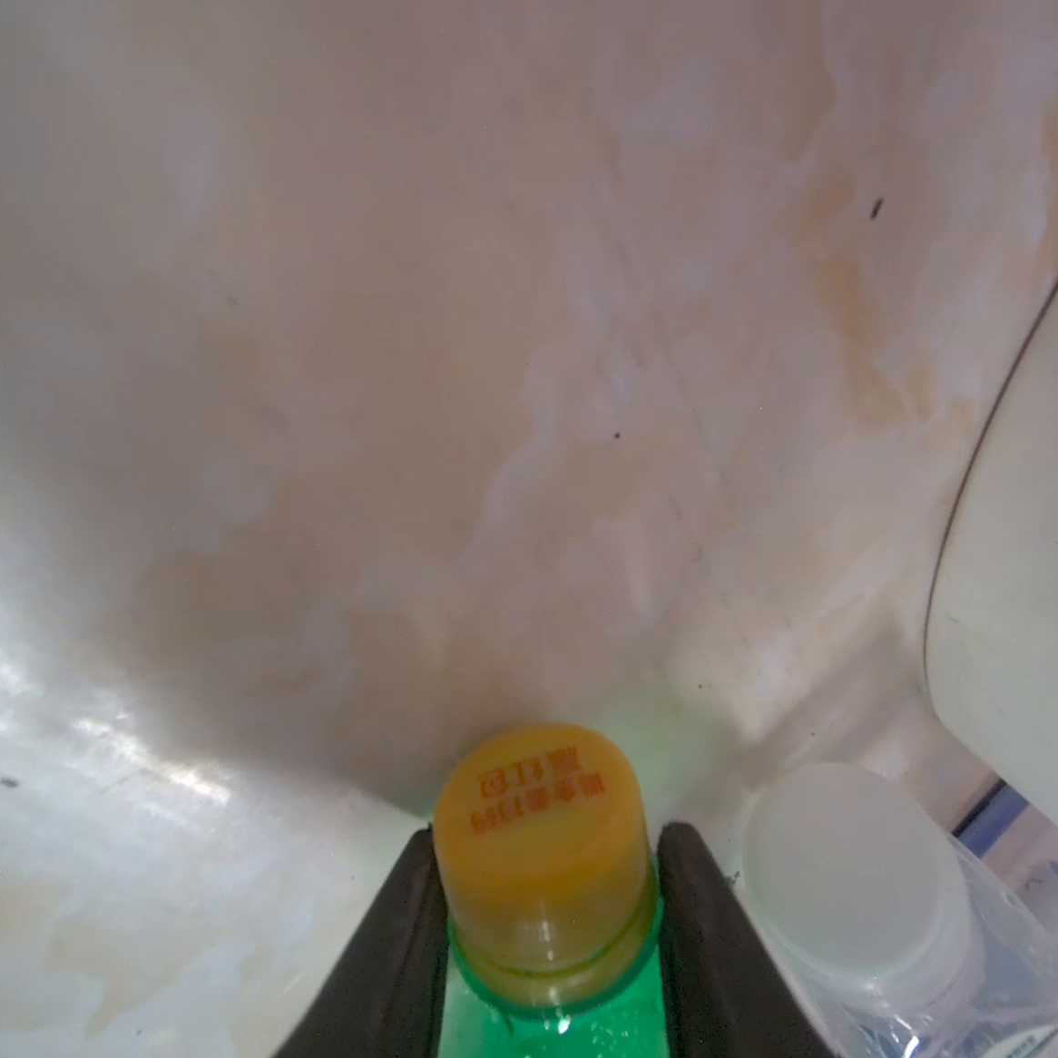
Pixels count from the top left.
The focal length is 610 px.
What distance is the bottle at (553, 1007) from the camera at? -> approximately 3.0 inches
Edge to edge, how wide is the yellow cap at (541, 822)? -> approximately 1.1 inches
